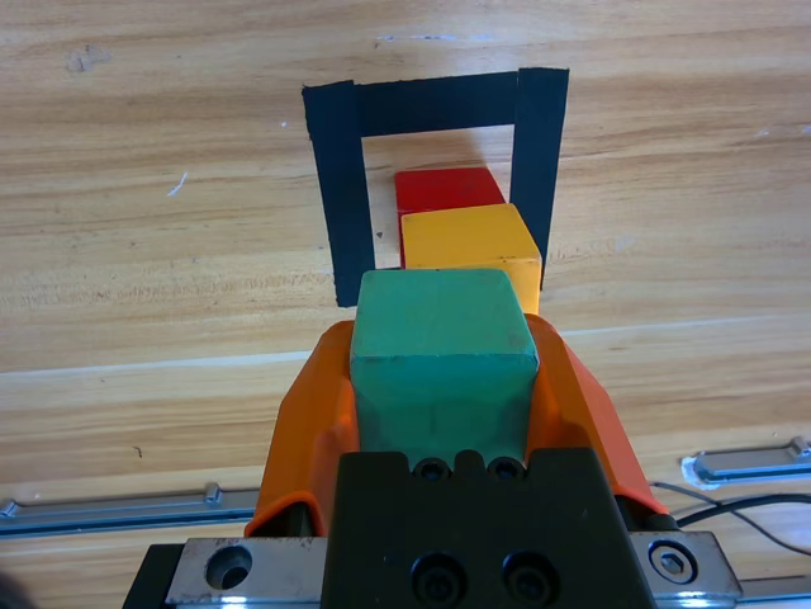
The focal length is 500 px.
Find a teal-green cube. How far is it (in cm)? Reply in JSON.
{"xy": [444, 364], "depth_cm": 10.7}
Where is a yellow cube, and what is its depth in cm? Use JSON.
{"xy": [488, 235], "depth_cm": 15.9}
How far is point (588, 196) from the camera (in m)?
0.221
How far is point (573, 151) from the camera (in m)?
0.209
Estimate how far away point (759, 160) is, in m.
0.215
